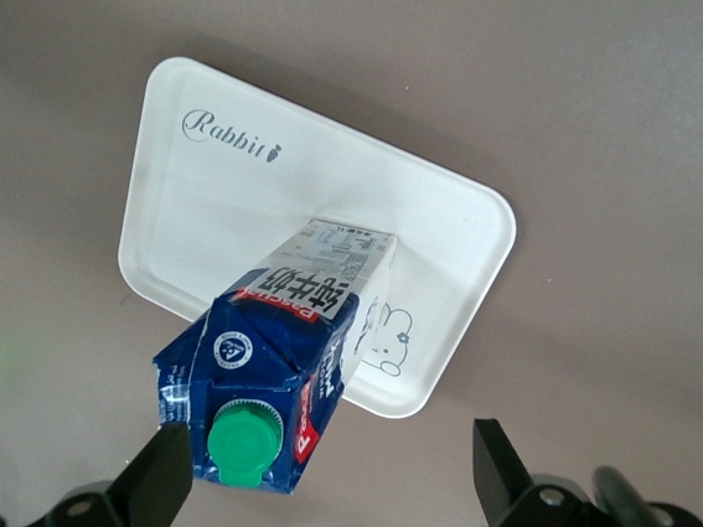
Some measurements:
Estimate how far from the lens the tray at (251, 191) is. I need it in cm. 39.2 cm.
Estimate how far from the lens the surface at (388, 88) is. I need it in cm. 33.9 cm.
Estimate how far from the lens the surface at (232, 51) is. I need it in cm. 36.1 cm.
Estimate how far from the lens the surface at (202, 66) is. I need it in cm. 36.5 cm.
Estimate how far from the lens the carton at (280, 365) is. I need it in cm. 21.4 cm.
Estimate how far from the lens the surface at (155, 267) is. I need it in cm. 44.8 cm.
